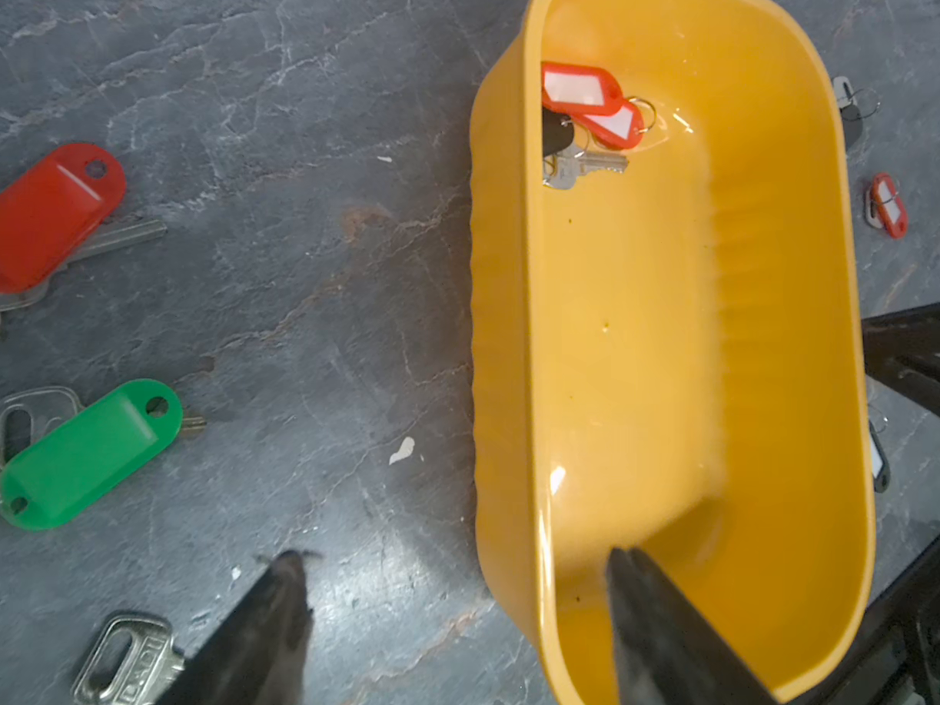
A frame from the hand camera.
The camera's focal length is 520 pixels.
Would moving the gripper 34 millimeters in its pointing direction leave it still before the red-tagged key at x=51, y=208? yes
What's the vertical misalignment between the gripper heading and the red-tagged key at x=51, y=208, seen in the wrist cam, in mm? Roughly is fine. Offset is 37 millimeters up.
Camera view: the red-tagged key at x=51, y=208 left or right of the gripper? Pretty sure it's left.
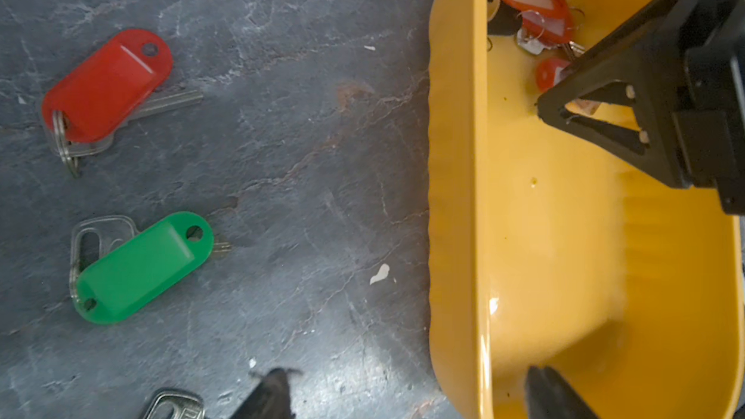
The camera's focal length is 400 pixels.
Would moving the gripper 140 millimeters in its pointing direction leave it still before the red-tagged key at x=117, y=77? no
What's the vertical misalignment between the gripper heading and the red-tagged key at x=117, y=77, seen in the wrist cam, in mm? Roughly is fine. Offset is 44 millimeters up.
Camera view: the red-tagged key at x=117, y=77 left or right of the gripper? Pretty sure it's left.
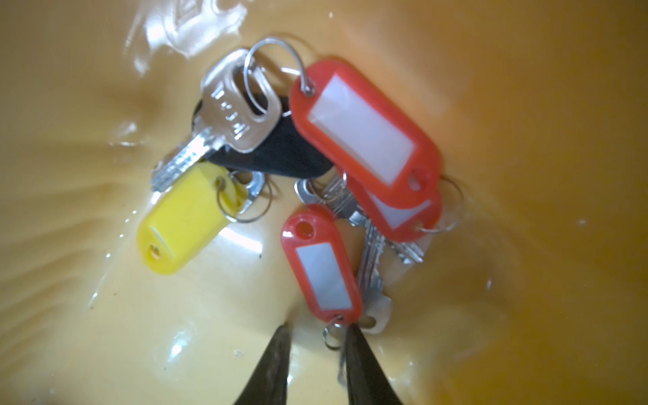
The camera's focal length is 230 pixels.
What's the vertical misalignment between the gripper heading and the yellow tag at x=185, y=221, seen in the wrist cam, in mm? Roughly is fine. Offset is 45 millimeters up.
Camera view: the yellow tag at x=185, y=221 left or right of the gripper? Pretty sure it's left.
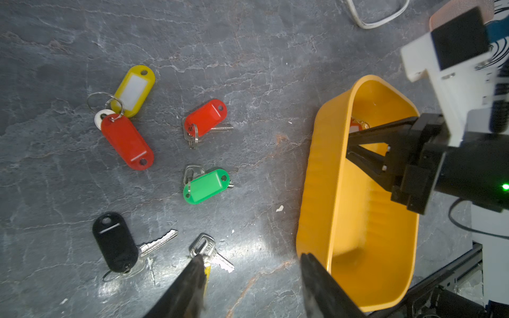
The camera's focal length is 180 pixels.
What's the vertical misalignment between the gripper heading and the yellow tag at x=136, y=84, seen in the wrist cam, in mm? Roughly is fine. Offset is 73 millimeters up.
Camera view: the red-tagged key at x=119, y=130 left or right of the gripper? Pretty sure it's left.
